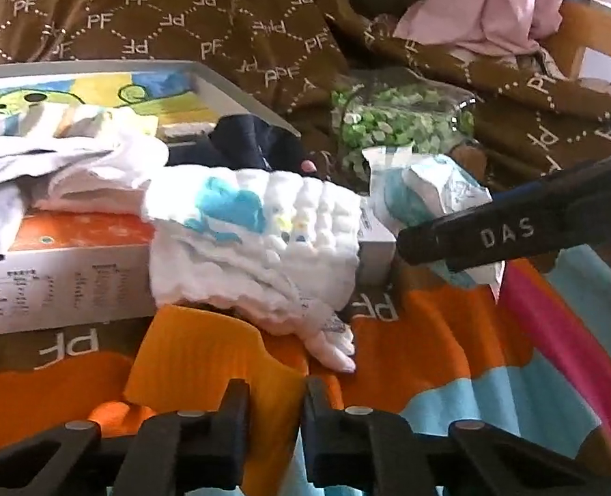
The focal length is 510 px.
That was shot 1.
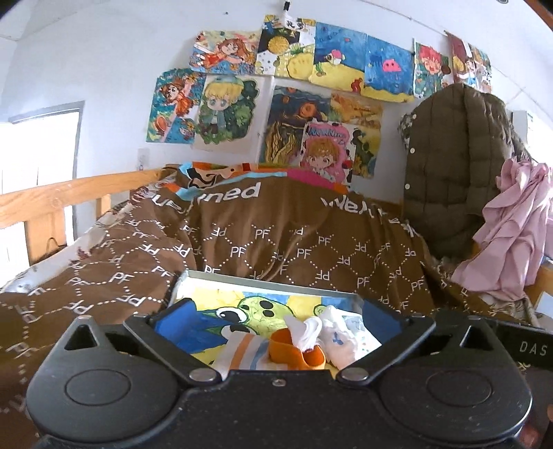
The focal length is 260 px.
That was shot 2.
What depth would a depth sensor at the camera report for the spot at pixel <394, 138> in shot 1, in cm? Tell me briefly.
40.8 cm from the camera.
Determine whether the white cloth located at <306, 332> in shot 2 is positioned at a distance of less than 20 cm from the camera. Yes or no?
No.
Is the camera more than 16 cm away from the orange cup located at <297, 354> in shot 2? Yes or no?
Yes.
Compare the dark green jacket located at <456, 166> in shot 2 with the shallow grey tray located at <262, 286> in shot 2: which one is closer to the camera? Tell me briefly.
The shallow grey tray, I think.
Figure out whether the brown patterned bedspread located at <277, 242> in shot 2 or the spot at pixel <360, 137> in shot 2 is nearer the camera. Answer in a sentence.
The brown patterned bedspread located at <277, 242> in shot 2 is nearer.
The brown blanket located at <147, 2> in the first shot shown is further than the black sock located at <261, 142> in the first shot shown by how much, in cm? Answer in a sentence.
It's 24.7 cm deeper.
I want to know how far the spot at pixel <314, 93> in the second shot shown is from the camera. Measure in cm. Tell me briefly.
Depth: 101.2 cm.
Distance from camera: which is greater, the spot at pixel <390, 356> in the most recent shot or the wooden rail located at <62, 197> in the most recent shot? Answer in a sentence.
The wooden rail located at <62, 197> in the most recent shot is more distant.
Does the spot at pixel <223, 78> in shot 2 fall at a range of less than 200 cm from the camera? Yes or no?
Yes.
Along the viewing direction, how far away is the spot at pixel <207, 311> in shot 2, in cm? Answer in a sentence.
It's roughly 40.1 cm from the lens.
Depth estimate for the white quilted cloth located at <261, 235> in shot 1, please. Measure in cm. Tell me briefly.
26.5 cm or so.
